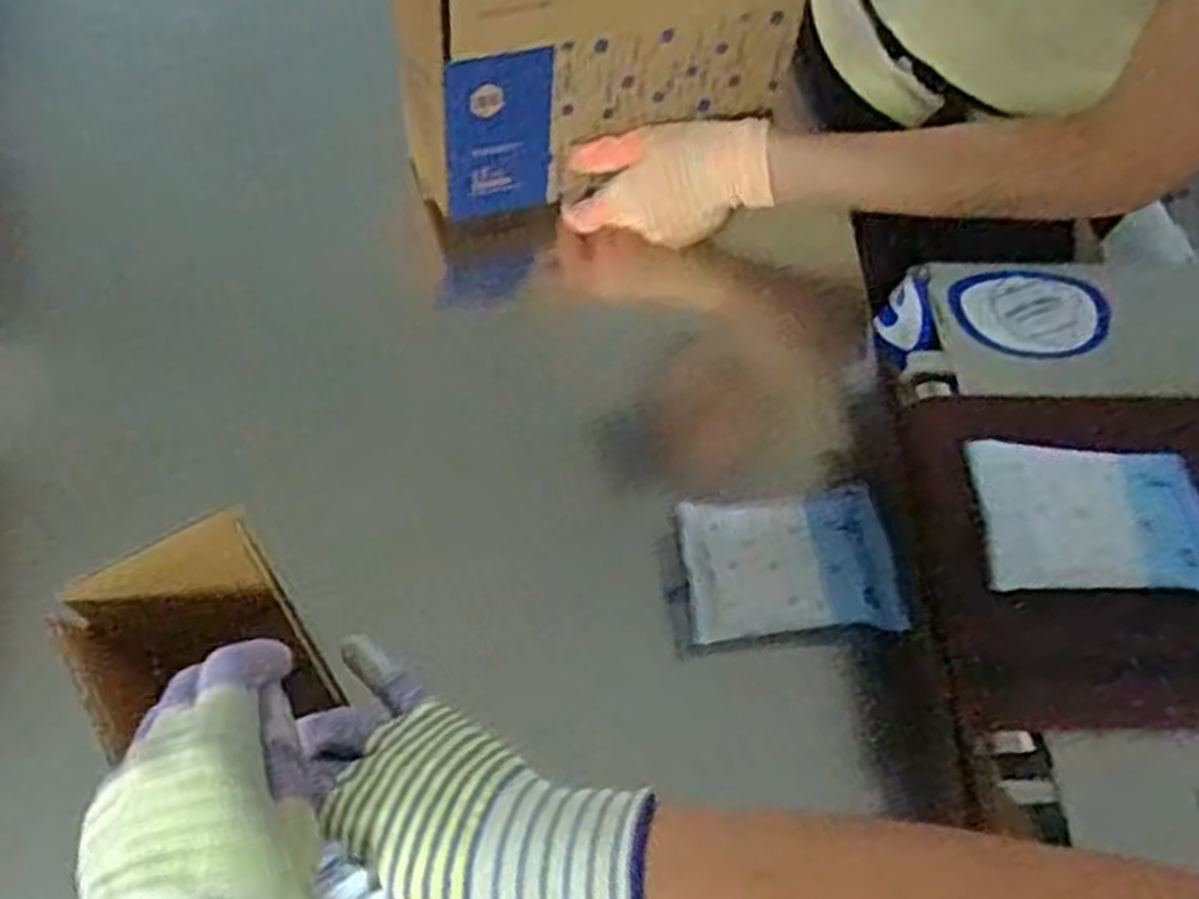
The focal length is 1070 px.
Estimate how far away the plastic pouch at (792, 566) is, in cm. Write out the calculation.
Endpoints: (683, 578), (894, 556)
Actual span ≈ 13.1 cm
Span in the image = √((894 − 683)² + (578 − 556)²) = 212 px
Depth = focal length × actual span / span in the image = 1070 × 13.1 / 212 = 66.1 cm
